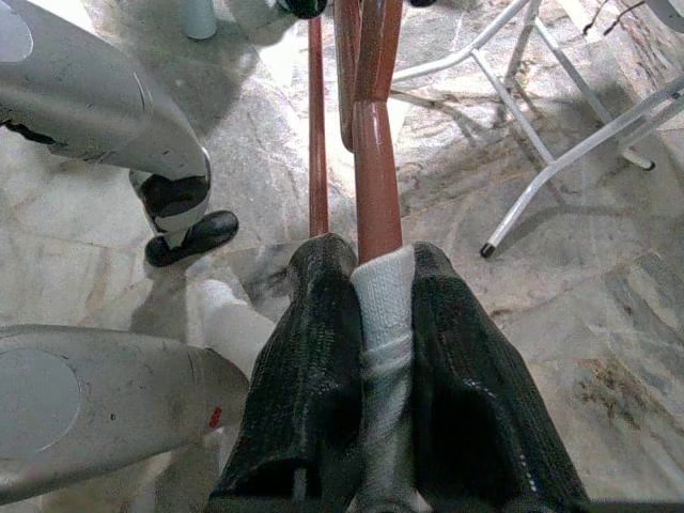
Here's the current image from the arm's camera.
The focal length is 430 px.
<question>How far off is the point at <81, 416> from whoever took this picture (mm)?</question>
<answer>Approximately 223 mm</answer>
<question>How far off is the point at <610, 64> from whoever took this picture (mm)?</question>
<answer>Approximately 1228 mm</answer>
<question>How far off is the point at <113, 441> from whoever took this picture (mm)?</question>
<answer>Approximately 242 mm</answer>
<question>How far off is the point at <392, 275> from whoever took this picture (mm)?</question>
<answer>Approximately 75 mm</answer>
<question>How far off is the point at <625, 263> from whoever took this picture (mm)?</question>
<answer>Approximately 1041 mm</answer>
